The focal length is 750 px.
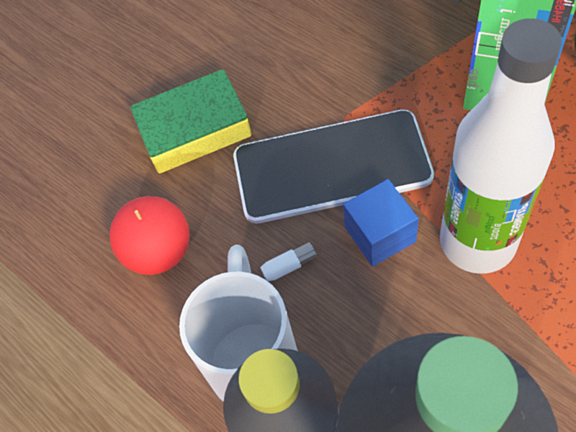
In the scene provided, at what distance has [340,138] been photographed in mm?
642

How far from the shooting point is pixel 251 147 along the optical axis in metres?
0.647

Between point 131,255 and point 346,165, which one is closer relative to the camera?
point 131,255

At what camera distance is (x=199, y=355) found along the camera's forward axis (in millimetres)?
520

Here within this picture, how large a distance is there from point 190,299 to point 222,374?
55 mm

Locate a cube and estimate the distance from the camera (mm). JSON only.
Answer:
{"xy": [380, 222], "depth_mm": 564}

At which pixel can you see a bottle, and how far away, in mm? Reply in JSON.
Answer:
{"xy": [502, 153], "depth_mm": 446}

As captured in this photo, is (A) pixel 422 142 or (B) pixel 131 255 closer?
(B) pixel 131 255

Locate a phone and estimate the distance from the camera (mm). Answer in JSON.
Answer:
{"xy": [330, 165], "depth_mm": 630}

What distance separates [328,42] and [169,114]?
17.0 cm

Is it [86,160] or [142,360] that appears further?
[86,160]

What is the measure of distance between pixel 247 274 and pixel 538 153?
19.7 centimetres

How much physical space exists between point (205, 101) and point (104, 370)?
103.9 centimetres

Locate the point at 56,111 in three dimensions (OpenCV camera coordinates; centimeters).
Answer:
(-21.5, -9.7, 69.9)

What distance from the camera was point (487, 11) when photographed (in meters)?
0.546

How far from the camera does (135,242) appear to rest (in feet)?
1.850

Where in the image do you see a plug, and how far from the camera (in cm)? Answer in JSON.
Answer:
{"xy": [288, 262], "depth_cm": 58.7}

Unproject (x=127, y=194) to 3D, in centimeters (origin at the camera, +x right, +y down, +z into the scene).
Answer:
(-13.8, -1.9, 64.7)

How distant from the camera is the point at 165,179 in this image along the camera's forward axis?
651mm

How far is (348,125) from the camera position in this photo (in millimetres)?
648

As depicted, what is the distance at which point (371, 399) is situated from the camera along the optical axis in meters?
0.285
